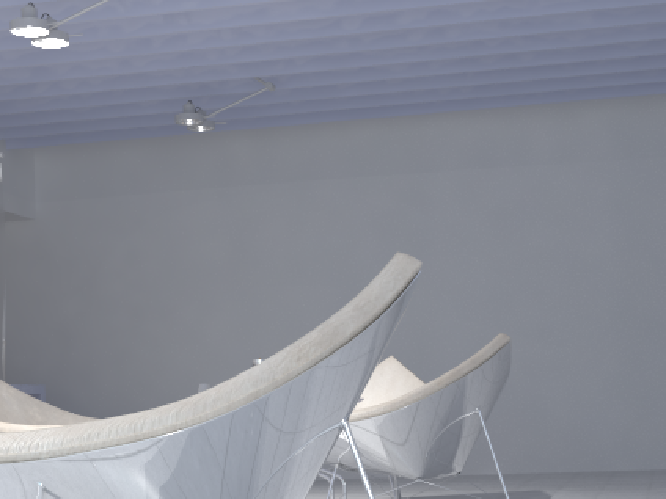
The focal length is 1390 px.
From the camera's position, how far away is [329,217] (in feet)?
32.7

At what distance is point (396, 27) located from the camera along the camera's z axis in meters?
7.35

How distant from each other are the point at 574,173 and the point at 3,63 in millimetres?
3915

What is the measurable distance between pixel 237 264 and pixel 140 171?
3.36ft

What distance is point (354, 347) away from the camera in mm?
2260

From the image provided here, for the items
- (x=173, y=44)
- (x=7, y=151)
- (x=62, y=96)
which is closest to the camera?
(x=173, y=44)

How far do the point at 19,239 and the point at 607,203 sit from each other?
434cm

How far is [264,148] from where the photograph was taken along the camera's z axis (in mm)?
10151

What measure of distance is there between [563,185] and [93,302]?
139 inches

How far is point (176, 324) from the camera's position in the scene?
1017 centimetres

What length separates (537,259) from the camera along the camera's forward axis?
31.5 feet

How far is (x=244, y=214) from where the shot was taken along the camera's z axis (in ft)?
33.2

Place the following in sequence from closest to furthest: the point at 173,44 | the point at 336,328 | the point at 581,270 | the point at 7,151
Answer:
the point at 336,328, the point at 173,44, the point at 581,270, the point at 7,151

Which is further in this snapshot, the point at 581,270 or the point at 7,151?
the point at 7,151

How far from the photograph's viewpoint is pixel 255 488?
7.21ft

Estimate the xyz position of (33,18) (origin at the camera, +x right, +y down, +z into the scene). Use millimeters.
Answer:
(-1321, -1017, 6306)

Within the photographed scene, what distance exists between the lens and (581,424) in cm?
941

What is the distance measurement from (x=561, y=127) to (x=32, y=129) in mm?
3636

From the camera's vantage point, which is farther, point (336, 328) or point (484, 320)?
point (484, 320)

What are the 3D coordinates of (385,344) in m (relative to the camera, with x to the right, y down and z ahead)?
(0.09, 0.17, 2.44)

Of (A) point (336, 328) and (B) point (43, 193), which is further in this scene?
(B) point (43, 193)

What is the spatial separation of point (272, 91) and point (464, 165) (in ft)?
5.24

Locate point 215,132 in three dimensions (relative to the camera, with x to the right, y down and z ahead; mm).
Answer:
(-847, -842, 10251)
